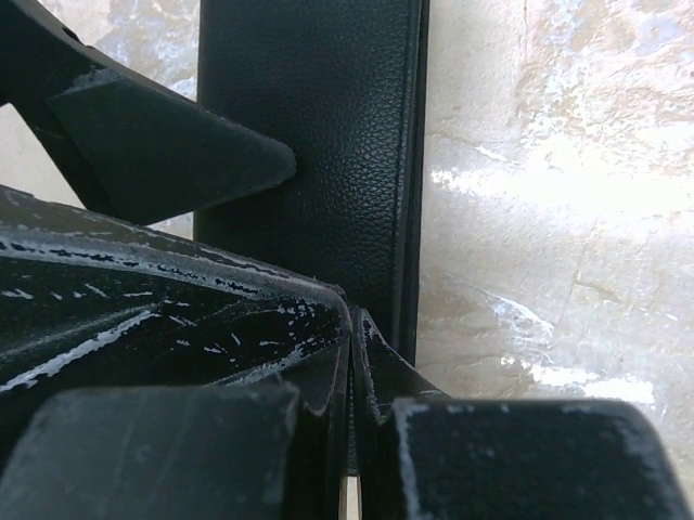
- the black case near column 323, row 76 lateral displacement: left by 0.011m
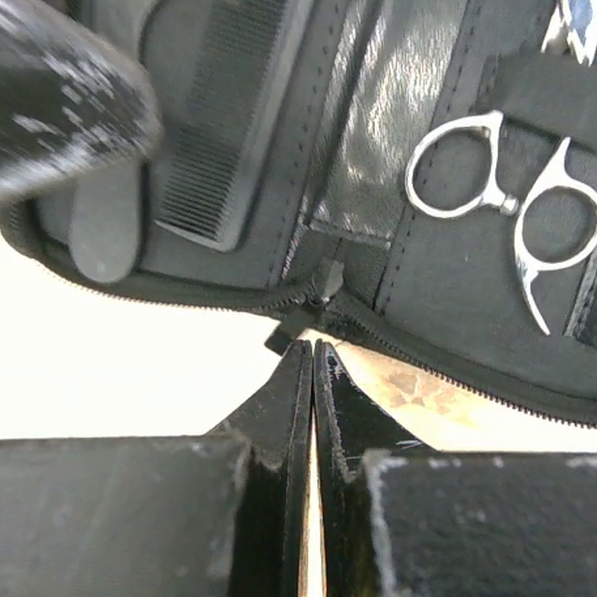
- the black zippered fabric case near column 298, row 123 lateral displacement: left by 0.005m
